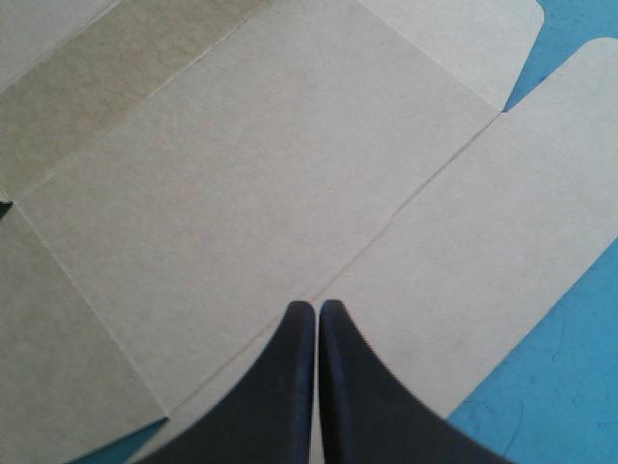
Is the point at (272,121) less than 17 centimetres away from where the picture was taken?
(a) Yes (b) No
(b) No
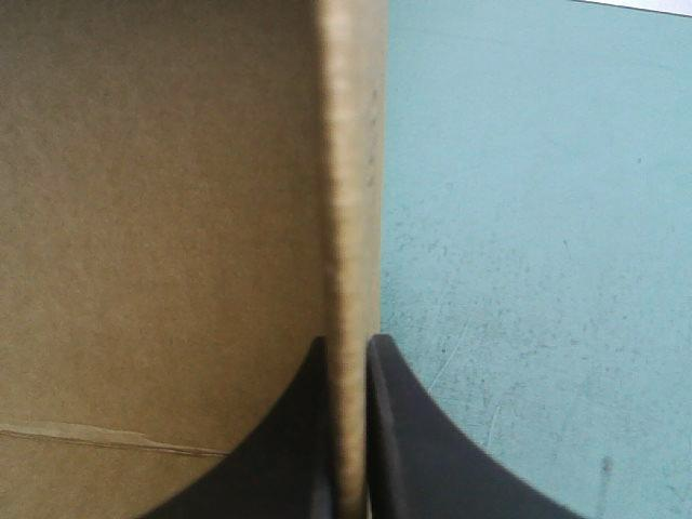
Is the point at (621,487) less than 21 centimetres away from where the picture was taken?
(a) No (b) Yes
(a) No
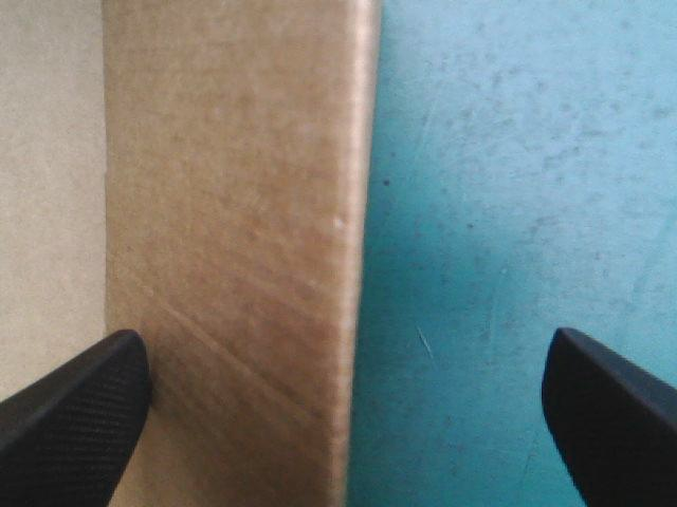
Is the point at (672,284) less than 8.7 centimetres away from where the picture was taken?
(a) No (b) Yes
(a) No
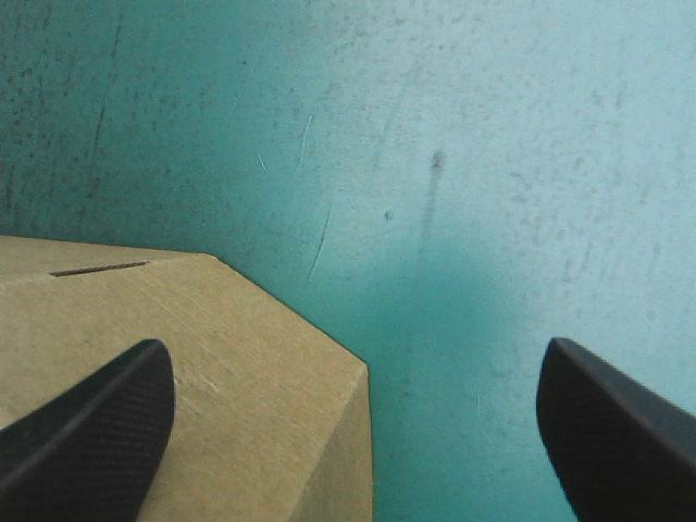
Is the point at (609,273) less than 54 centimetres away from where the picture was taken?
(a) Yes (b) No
(a) Yes
